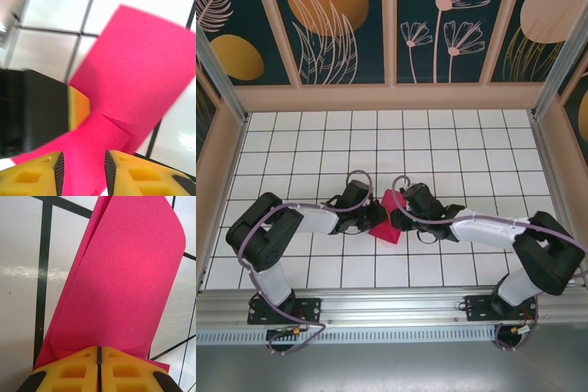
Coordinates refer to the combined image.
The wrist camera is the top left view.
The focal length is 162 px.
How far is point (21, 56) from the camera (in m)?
0.210
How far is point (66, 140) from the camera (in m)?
0.167
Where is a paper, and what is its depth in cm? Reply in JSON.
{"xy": [142, 73], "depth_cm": 14.5}
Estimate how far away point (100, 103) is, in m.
0.157
